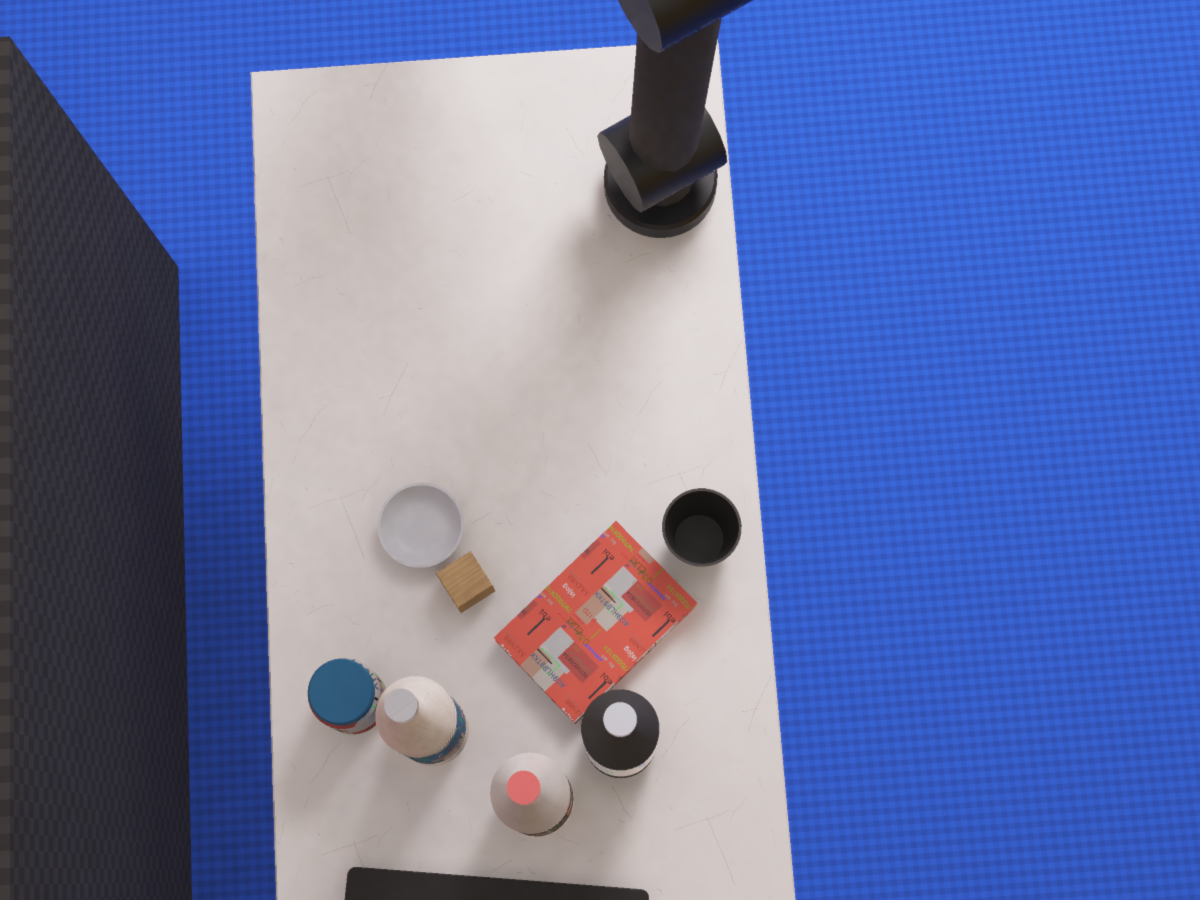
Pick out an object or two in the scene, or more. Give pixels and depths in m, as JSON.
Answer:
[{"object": "bottle", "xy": [620, 733], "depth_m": 1.705}, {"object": "book", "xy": [595, 621], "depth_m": 2.005}]

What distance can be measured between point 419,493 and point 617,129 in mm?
446

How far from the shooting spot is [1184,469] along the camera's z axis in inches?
108.82

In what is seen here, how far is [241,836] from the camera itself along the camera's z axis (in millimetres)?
2665

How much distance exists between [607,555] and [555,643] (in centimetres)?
10.9

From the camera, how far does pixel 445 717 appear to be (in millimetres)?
1810

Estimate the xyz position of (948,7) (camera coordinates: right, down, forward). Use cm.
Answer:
(54.1, -68.7, 292.9)

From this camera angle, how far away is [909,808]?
2.662 m

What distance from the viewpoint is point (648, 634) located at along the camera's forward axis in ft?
6.565

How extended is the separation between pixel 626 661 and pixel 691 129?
55.8 centimetres

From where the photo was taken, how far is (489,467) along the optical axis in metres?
2.069

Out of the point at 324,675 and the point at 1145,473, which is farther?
the point at 1145,473

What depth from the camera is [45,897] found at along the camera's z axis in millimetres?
1979

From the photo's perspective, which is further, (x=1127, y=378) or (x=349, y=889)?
(x=1127, y=378)

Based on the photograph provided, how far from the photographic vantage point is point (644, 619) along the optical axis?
2005 millimetres

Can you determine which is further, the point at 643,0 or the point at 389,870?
the point at 389,870

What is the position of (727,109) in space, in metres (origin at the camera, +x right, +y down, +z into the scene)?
(0.196, -0.522, 2.897)

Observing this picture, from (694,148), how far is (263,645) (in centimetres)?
112.4
